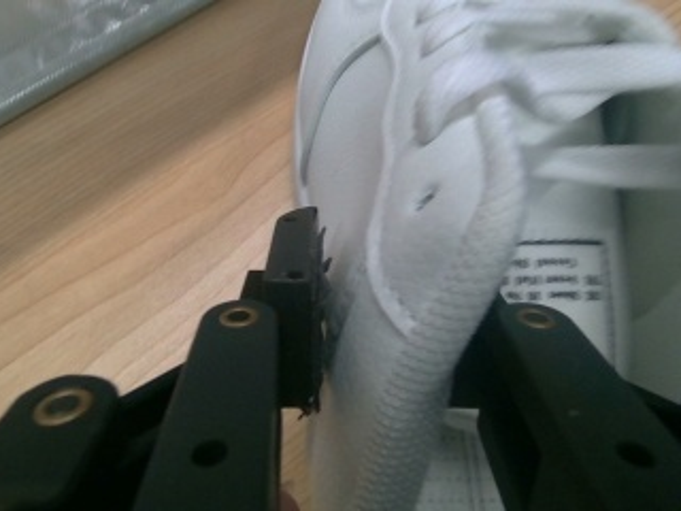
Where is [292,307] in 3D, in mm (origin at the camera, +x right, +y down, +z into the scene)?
(-8, 9, 81)

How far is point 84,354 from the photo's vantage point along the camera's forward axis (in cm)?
15.2

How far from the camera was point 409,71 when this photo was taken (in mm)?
97

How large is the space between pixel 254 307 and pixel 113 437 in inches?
1.14

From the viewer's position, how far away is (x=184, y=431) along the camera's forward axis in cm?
5.4

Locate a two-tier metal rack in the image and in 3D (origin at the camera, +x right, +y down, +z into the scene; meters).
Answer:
(9, 64), at (-0.136, -0.078, 0.185)

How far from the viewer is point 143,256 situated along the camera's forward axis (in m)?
0.164

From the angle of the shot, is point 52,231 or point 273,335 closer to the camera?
point 273,335

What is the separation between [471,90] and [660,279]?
64 mm

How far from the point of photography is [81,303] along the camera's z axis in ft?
0.519

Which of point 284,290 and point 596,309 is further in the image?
point 596,309

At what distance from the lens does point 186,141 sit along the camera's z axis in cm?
18.0

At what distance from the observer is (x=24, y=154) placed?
177 mm

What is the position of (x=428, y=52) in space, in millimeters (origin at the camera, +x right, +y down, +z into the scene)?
(18, -42, 96)

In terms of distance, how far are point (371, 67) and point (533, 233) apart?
0.056m

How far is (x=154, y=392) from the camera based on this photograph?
0.071m

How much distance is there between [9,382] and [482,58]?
16.8 centimetres

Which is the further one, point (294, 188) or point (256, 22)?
point (256, 22)
